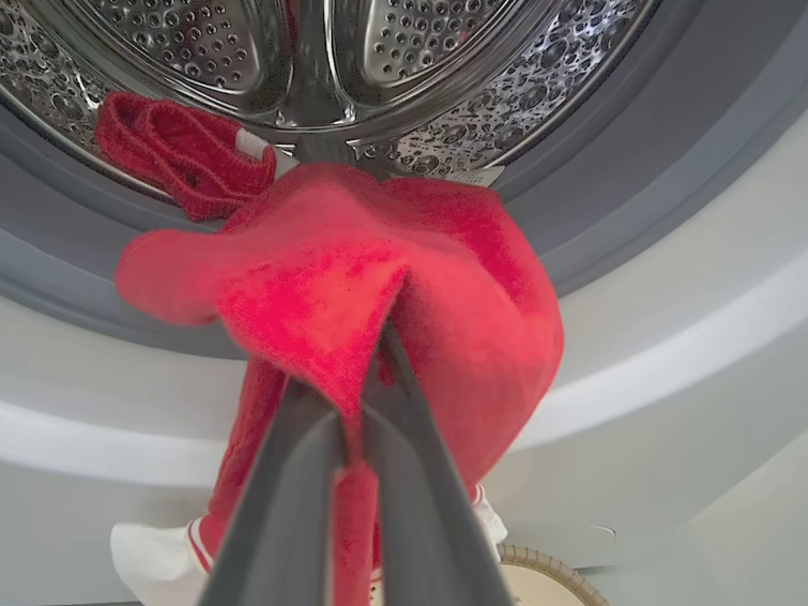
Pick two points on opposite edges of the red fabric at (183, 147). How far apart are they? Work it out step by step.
True span ≈ 4.3 cm
Endpoints: (157, 185), (209, 112)
Span in the image = √((209 - 157)² + (185 - 112)²) = 90 px
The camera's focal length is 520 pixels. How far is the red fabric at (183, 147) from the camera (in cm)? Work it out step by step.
Distance from the camera = focal length · true span / span in the image = 520 · 4.3 / 90 = 24.8 cm
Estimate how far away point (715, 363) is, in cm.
21.8
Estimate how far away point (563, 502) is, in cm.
30.8
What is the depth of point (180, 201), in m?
0.23
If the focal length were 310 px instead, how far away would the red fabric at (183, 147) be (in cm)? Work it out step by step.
Distance from the camera = focal length · true span / span in the image = 310 · 4.3 / 90 = 14.8 cm
